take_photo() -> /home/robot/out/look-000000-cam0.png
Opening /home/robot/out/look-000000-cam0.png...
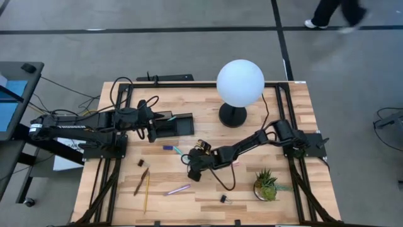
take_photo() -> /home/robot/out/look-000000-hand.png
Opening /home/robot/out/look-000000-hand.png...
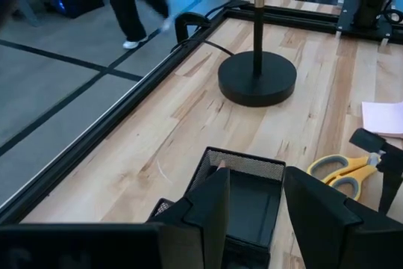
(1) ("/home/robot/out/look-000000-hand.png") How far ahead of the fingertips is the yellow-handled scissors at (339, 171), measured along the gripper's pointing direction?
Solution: 20.2 centimeters
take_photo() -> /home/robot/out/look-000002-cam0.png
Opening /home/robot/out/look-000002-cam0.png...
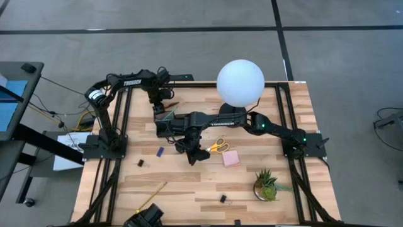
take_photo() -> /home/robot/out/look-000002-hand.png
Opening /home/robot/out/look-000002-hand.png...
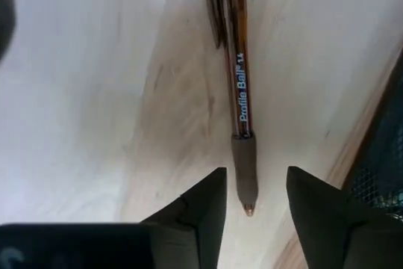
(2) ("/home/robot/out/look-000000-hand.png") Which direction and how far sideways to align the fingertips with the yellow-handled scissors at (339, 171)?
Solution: Right: 13.3 centimeters
